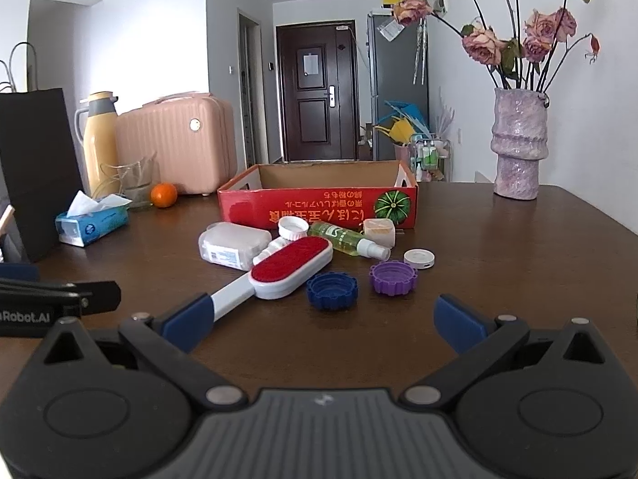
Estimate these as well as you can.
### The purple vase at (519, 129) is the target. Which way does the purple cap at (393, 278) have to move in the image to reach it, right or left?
Right.

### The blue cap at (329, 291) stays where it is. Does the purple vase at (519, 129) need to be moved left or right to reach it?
Left.

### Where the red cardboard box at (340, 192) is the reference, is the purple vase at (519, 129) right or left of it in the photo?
Right.

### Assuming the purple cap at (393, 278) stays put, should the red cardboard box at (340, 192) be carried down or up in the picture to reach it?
Down.

